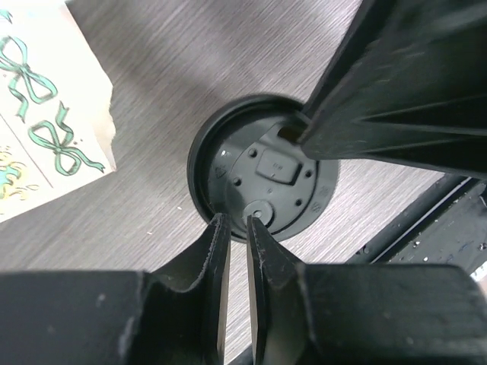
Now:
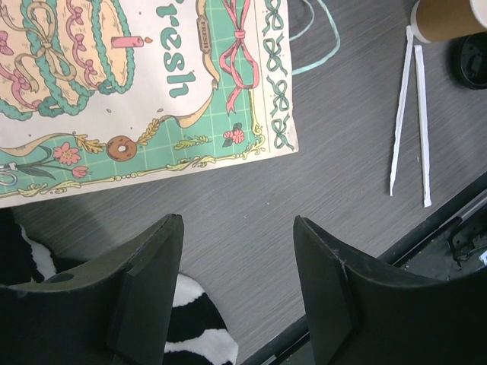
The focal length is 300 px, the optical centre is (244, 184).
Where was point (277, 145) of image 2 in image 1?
[65, 170]
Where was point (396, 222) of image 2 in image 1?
[393, 189]
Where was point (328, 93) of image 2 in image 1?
[238, 12]
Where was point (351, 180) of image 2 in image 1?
hidden
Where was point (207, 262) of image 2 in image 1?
hidden
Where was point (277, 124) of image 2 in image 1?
[44, 133]
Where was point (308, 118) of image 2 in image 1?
[211, 64]
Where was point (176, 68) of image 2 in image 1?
out of view
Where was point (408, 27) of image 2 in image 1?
out of view
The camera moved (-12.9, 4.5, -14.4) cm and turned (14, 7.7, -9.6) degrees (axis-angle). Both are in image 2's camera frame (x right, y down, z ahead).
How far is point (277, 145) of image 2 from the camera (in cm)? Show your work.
Same point in image 1: (65, 170)
Lens distortion: small
Without the rotation = (65, 170) rotated by (-14, -7.7, 9.6) degrees = (3, 209)
Disparity in x = 3 - 277 = -274 px
Pixels from centre = 3 - 244 = -241 px
Depth = (focal length * move right - pixels from centre * move ahead) / disparity = (300 * (-12.9) - (-241) * (-14.4)) / (-274) = (-3870 - 3470.4) / (-274) = -7340.4 / (-274) = 26.8 cm
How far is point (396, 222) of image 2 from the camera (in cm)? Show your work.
Same point in image 1: (393, 189)
Lens distortion: small
Without the rotation = (393, 189) rotated by (-14, -7.7, 9.6) degrees = (342, 283)
Disparity in y = 283 - 222 = 61 px
Pixels from centre = 283 - 184 = 99 px
Depth = (focal length * move down - pixels from centre * move ahead) / disparity = (300 * 4.5 - 99 * (-14.4)) / 61 = (1350 - (-1425.6)) / 61 = 2775.6 / 61 = 45.5 cm
